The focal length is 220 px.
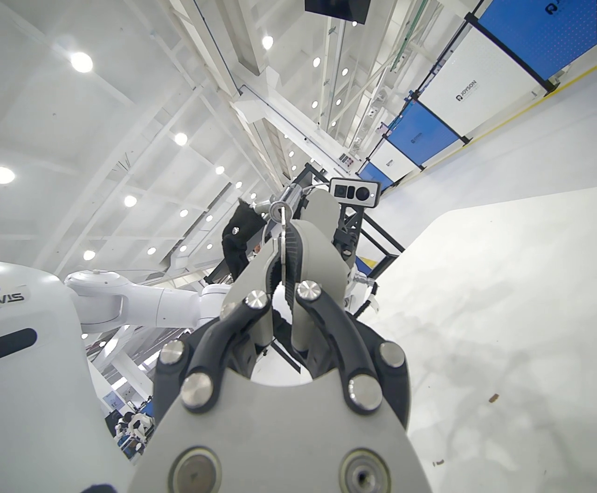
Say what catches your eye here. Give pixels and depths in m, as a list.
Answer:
- flat silver key (282, 247): 0.119 m

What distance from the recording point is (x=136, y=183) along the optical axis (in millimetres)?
3815

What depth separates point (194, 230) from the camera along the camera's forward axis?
609.5cm

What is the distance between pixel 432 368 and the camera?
27.8 centimetres

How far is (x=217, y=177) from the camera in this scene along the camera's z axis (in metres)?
5.374

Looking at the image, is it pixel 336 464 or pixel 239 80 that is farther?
pixel 239 80

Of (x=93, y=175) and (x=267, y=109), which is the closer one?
(x=93, y=175)

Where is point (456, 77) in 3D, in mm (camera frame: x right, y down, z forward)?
(2384, -2217, 2927)

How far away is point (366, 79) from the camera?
18.482 ft

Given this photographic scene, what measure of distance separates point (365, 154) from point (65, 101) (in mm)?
5682

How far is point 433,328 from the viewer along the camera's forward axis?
13.01 inches

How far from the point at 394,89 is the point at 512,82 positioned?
2.867 meters

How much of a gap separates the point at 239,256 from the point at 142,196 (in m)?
4.808

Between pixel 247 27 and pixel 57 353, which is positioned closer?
pixel 57 353

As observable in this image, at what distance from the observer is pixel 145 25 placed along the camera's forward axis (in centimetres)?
235.0

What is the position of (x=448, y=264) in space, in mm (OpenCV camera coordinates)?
(314, 61, 422)

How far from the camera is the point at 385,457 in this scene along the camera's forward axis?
44 millimetres

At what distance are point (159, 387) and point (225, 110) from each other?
4.897 metres
